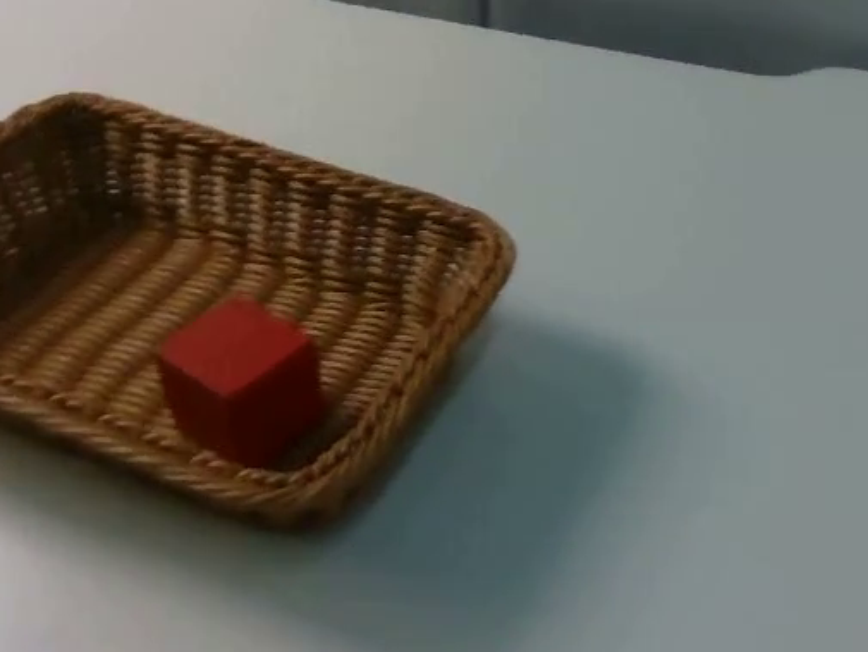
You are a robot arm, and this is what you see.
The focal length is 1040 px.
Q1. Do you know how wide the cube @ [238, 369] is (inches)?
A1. 3 in

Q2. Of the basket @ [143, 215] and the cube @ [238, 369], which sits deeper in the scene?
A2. the basket

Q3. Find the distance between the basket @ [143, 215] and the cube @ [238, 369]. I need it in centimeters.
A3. 20 cm

